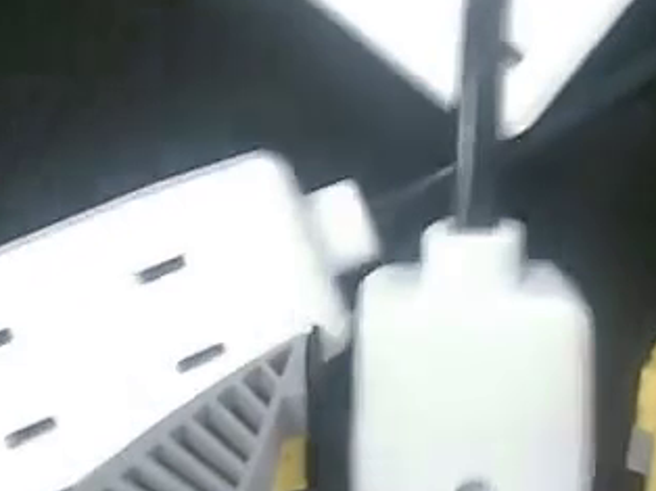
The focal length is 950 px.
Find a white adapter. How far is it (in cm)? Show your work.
Location: (473, 462)
Endpoints: (352, 442), (592, 442)
Apparent span = 592 - 352 = 240 px
Real span ≈ 2.7 cm
Distance from the camera = focal length · real span / apparent span = 950 · 2.7 / 240 = 10.7 cm
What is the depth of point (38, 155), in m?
0.123
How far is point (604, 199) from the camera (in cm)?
12.6
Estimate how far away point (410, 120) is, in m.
0.122
